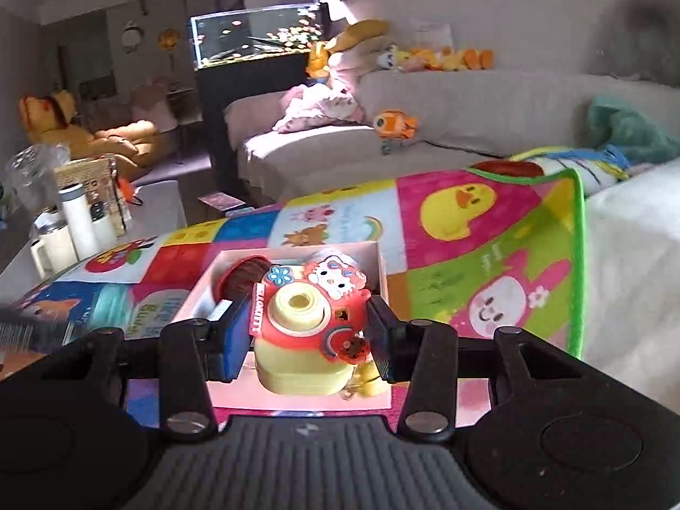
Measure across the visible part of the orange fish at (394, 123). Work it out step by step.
Actual size ≈ 19.2 cm
Opposite edges: (372, 123), (417, 125)
Apparent size = √((417 - 372)² + (125 - 123)²) = 45 px
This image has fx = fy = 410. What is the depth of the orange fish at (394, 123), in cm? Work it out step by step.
Distance = focal length × actual size / apparent size = 410 × 19.2 / 45 = 174.9 cm
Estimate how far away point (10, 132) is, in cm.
315.0
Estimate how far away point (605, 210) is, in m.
0.316
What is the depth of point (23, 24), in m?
3.556
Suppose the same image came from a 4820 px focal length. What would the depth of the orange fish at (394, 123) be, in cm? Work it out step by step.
Distance = focal length × actual size / apparent size = 4820 × 19.2 / 45 = 2056.5 cm
